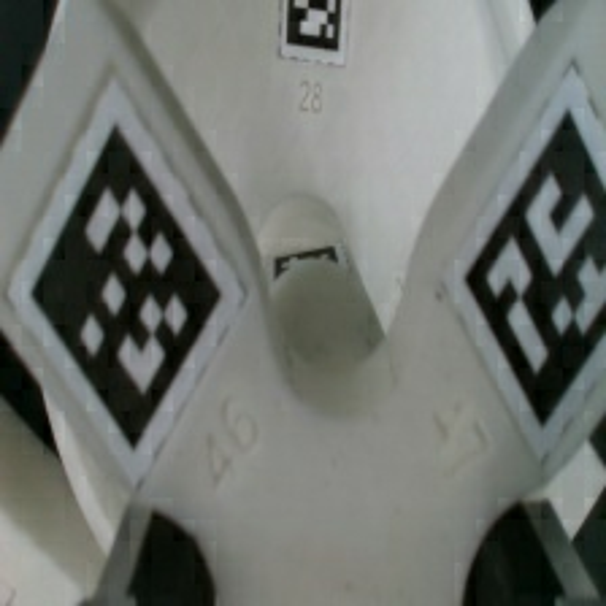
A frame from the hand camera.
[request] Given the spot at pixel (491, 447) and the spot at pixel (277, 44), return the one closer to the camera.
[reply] The spot at pixel (491, 447)
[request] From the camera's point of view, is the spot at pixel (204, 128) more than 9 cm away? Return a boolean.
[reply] True
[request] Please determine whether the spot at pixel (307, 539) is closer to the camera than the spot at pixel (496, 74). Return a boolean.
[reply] True
